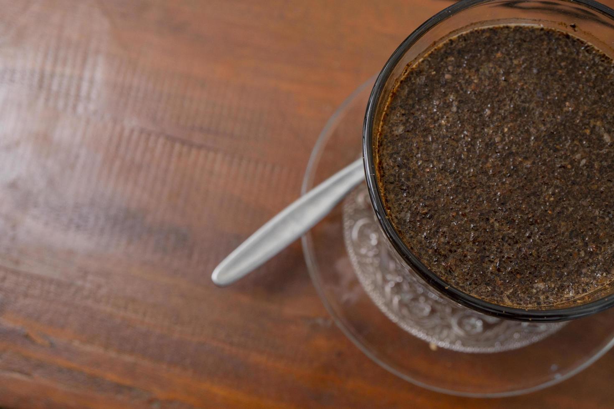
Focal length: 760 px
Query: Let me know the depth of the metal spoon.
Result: About 28.5 centimetres from the camera.
